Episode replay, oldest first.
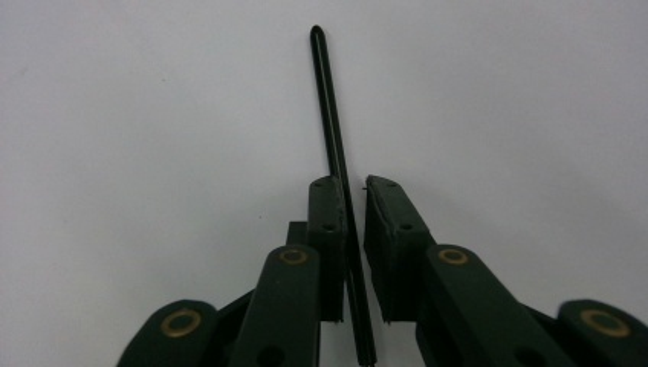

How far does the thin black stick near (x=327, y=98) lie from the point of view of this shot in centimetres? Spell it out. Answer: twelve centimetres
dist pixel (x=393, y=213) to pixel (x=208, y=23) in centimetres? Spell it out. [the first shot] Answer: ten centimetres
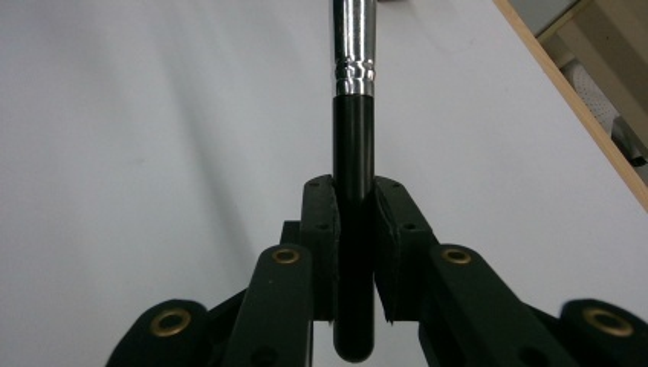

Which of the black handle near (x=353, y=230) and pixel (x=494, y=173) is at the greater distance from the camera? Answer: pixel (x=494, y=173)
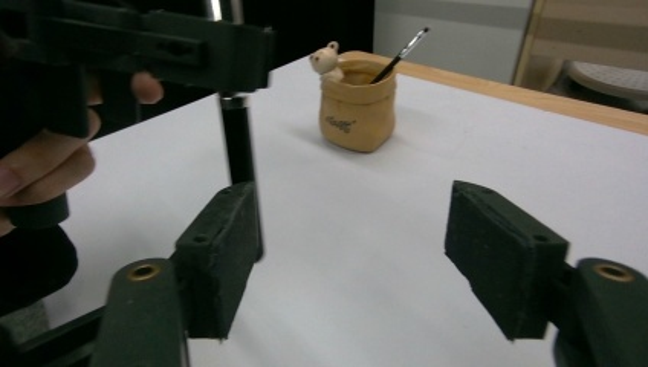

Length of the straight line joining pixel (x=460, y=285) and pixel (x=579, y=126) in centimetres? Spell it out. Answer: twenty-seven centimetres
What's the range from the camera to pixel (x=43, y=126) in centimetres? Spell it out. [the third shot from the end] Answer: twelve centimetres
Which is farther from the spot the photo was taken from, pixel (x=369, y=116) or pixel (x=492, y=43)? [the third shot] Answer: pixel (x=492, y=43)
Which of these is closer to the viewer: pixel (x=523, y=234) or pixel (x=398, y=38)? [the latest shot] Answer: pixel (x=523, y=234)
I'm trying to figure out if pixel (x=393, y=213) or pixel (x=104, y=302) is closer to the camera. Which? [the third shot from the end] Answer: pixel (x=393, y=213)
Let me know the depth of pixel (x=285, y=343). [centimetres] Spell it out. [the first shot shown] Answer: five centimetres
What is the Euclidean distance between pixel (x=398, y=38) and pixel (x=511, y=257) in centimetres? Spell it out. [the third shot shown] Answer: one hundred sixty-nine centimetres
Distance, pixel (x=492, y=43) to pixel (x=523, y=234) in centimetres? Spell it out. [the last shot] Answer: one hundred fifty-four centimetres
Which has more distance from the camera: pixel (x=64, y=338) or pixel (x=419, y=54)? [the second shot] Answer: pixel (x=419, y=54)
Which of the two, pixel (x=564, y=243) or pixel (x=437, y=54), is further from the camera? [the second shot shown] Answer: pixel (x=437, y=54)
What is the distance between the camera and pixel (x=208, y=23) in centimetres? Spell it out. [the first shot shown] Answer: twelve centimetres
